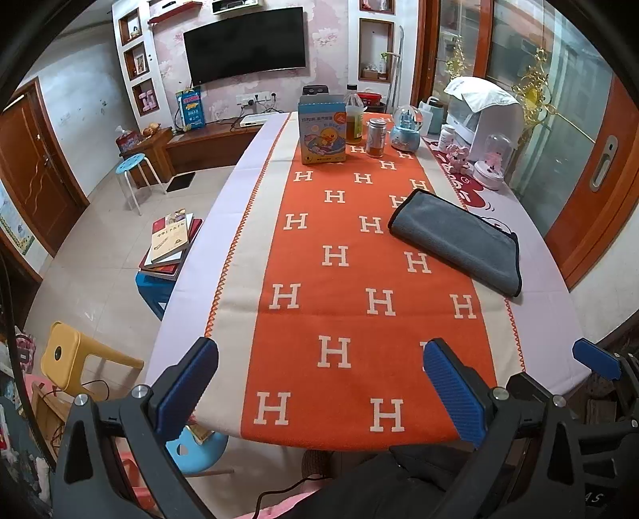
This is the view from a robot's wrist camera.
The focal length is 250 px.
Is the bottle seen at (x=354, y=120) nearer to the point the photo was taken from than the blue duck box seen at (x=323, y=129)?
no
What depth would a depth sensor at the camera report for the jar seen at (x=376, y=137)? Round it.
That's 60 cm.
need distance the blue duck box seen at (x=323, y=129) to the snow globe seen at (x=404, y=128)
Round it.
Close to 28 cm.
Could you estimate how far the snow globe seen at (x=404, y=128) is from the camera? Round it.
Estimated at 64 cm.
